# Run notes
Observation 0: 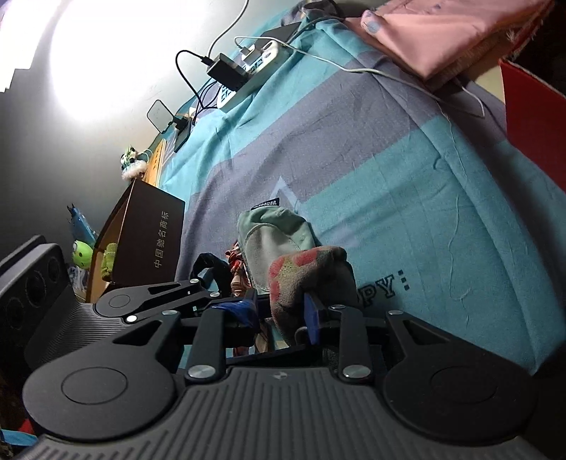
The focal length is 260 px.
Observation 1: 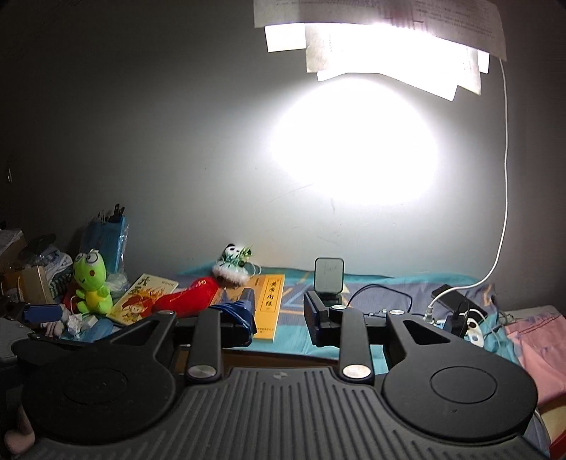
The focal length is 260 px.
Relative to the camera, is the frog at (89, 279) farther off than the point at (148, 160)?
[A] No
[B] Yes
[A] No
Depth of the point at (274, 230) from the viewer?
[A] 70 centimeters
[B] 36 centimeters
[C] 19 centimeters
[A] 70 centimeters
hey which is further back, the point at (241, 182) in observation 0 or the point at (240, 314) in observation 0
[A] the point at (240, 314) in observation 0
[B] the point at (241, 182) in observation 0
[B] the point at (241, 182) in observation 0
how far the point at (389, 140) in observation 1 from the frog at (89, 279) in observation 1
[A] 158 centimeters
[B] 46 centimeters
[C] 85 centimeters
[C] 85 centimeters
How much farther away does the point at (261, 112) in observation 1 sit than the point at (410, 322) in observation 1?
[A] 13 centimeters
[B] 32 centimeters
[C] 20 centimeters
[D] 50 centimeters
[D] 50 centimeters
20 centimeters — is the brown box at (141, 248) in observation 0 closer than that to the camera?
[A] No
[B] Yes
[A] No
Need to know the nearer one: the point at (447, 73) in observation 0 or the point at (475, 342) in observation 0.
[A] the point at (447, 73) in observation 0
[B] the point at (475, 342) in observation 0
[B] the point at (475, 342) in observation 0
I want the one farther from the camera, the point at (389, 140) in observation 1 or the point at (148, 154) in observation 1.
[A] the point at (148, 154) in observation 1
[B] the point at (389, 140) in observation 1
[A] the point at (148, 154) in observation 1
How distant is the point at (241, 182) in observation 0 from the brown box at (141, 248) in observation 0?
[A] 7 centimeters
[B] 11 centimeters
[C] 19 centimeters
[C] 19 centimeters
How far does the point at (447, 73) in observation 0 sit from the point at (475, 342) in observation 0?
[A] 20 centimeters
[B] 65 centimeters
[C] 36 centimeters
[C] 36 centimeters
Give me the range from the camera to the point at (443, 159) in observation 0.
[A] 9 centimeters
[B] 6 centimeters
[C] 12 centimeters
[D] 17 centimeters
[D] 17 centimeters
